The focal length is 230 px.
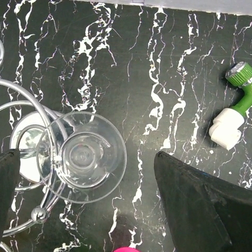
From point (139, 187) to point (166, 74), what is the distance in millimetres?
216

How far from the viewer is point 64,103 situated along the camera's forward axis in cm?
42.9

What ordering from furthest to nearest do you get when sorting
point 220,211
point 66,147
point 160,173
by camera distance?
point 66,147 → point 160,173 → point 220,211

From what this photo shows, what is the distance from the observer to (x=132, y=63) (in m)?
0.438

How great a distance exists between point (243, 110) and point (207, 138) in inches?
2.89

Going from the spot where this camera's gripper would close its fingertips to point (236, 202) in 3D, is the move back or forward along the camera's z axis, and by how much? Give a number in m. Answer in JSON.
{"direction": "back", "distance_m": 0.073}

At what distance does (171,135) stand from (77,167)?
28.8cm

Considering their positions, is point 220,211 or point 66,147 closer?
point 220,211

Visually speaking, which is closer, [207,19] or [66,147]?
[66,147]

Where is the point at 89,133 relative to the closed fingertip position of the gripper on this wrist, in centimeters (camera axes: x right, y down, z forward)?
(-0.3, -1.4, 2.6)

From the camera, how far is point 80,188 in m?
0.170

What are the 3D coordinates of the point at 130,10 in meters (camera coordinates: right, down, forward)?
(0.007, -0.221, 0.442)

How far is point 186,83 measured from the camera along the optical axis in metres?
0.441

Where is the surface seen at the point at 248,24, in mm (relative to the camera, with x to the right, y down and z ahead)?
(219, -184, 450)

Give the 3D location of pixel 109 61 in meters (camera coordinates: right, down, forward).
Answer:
(-0.032, -0.123, 0.436)

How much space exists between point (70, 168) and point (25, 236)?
1.114 feet

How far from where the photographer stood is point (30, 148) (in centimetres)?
38.3

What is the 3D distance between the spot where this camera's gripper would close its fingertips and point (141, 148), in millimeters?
291

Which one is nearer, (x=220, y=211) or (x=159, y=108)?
(x=220, y=211)

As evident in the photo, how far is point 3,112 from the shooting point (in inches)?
16.62

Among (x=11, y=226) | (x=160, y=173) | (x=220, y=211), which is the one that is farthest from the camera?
(x=11, y=226)

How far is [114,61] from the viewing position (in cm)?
43.6

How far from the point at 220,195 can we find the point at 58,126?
127 millimetres

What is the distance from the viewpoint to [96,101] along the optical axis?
0.432 metres

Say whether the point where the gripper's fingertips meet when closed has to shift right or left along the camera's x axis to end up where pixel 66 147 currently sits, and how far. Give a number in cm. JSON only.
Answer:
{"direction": "left", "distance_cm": 2.0}

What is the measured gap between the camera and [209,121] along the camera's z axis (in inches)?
17.30

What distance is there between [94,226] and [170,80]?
1.013 feet
